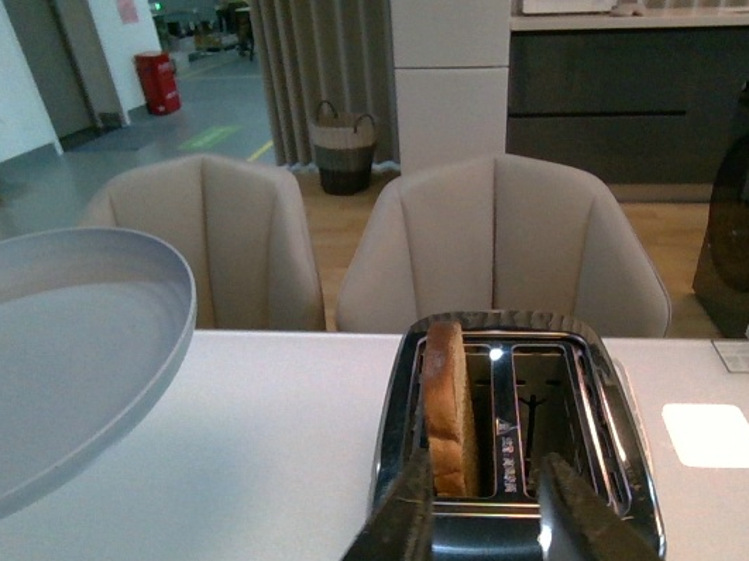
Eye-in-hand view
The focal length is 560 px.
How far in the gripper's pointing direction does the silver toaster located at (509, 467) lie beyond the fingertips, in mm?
162mm forward.
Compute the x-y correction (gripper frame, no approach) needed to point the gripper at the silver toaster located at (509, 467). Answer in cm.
The gripper should go 3.1cm to the right and 14.7cm down.
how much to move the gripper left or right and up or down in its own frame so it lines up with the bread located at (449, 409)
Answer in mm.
To line the gripper up with the bread located at (449, 409) in its own frame, it should move 3mm to the left and 117mm down.
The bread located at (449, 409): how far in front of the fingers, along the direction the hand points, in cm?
About 17.5cm along the axis.
